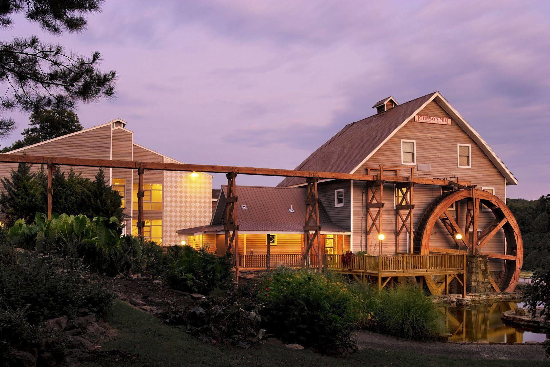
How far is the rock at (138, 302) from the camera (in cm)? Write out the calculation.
Endpoints: (128, 299), (146, 305)
Actual span ≈ 41.4 cm
Apparent span = √((146 - 128)² + (305 - 299)²) = 19 px
Focal length ≈ 510 px
Depth = focal length × actual span / apparent span = 510 × 41.4 / 19 = 1111.3 cm
